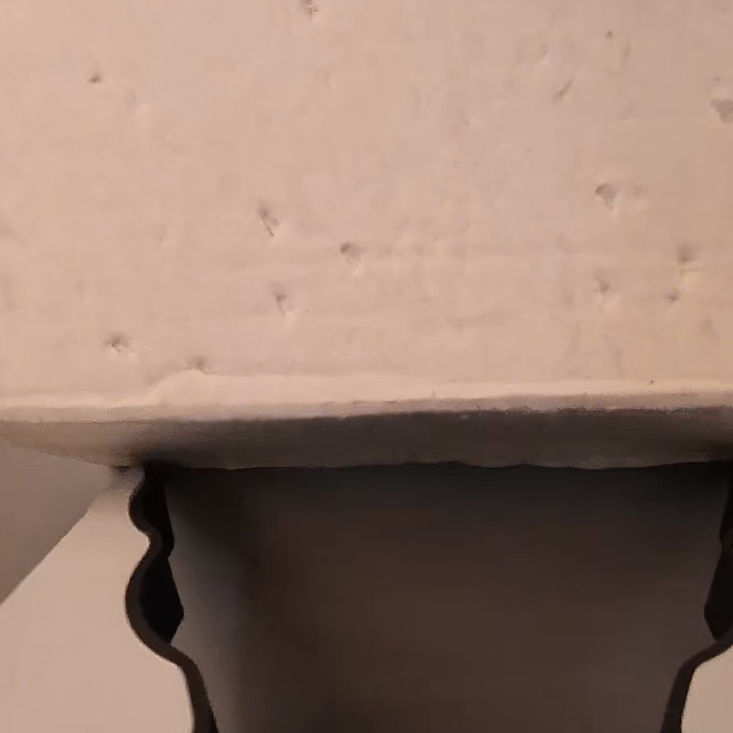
The spot at pixel (164,723) is how far from the spot at pixel (646,720)? (Unit: mm) Answer in a sentence.
The segment joining the spot at pixel (646,720) and the spot at pixel (164,723) has a length of 107 mm.
Roughly how far is the spot at pixel (409,693) from the spot at pixel (611,340) in the actual scene? (Unit: mm) Answer in a sentence.
Going straight from the spot at pixel (409,693) to the spot at pixel (611,340) covers 91 mm.
distance camera the spot at pixel (611,340)
(Unit: mm) Answer in a sentence.
The distance between the camera and the spot at pixel (611,340) comes out to 91 mm.
Depth reading at the spot at pixel (303,581)? (Unit: mm) Answer in a sentence.
From the viewpoint of this photo, the spot at pixel (303,581) is 143 mm away.
please estimate depth for the spot at pixel (229,43)
(Unit: mm) Answer in a sentence.
From the viewpoint of this photo, the spot at pixel (229,43) is 110 mm away.
